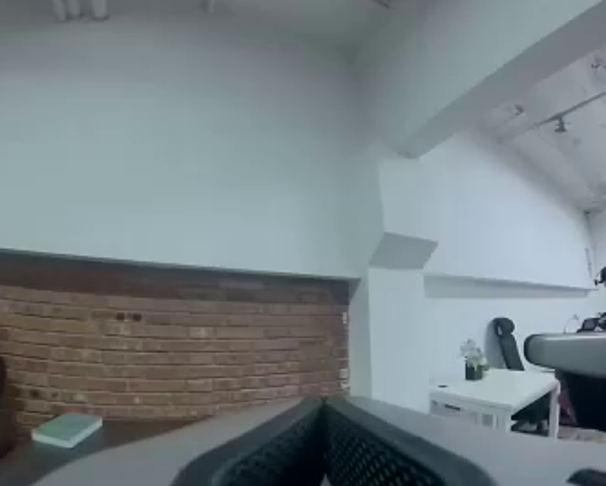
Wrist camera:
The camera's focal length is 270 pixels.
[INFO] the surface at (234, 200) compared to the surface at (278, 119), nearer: the surface at (234, 200)
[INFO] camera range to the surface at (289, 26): 1.69 m
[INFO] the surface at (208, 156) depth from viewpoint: 1.24 m
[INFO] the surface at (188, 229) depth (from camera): 1.13 m
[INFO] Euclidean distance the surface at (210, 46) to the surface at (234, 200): 0.98 m
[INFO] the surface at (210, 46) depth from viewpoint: 1.40 m
